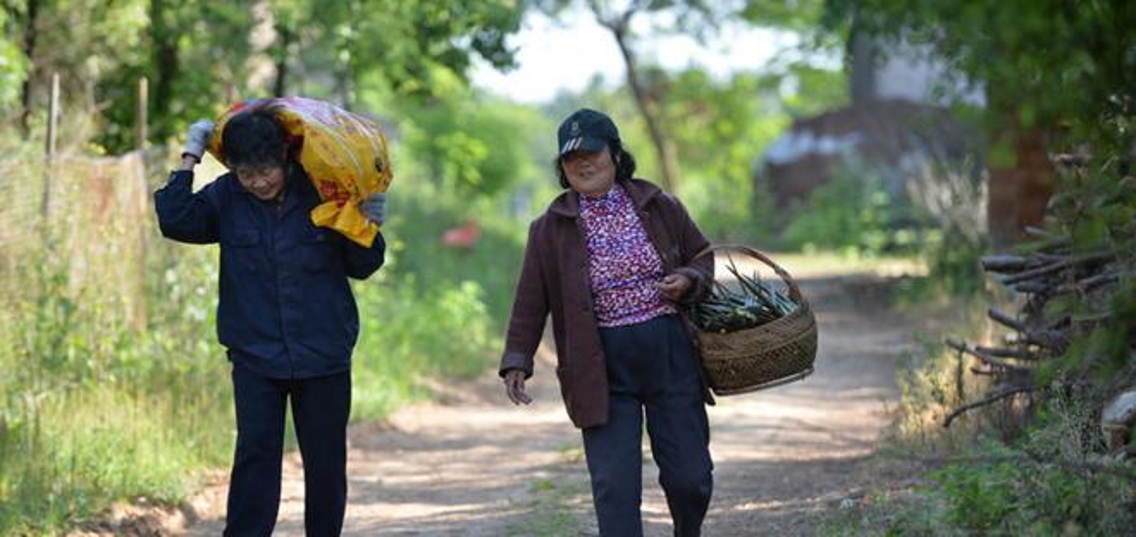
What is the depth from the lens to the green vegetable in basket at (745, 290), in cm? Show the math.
Edge pixels: (694, 306), (797, 305)
True span across the line of sight ≈ 36.8 cm
Apparent span = √((797 - 694)² + (306 - 305)²) = 103 px
Focal length ≈ 3510 px
Distance from the camera = focal length × true span / apparent span = 3510 × 36.8 / 103 = 1254.1 cm
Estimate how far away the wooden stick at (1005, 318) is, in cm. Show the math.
Edge pixels: (987, 311), (1026, 329)
True span across the line of sight ≈ 21.8 cm
Apparent span = √((1026 - 987)² + (329 - 311)²) = 43 px
Distance from the camera = focal length × true span / apparent span = 3510 × 21.8 / 43 = 1779.5 cm
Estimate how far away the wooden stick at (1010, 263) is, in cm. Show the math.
Edge pixels: (979, 261), (1035, 261)
True span across the line of sight ≈ 29.6 cm
Apparent span = 1035 - 979 = 56 px
Distance from the camera = focal length × true span / apparent span = 3510 × 29.6 / 56 = 1855.3 cm
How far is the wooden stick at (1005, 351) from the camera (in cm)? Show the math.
Edge pixels: (975, 349), (1035, 355)
True span across the line of sight ≈ 30.9 cm
Apparent span = √((1035 - 975)² + (355 - 349)²) = 60 px
Distance from the camera = focal length × true span / apparent span = 3510 × 30.9 / 60 = 1807.7 cm
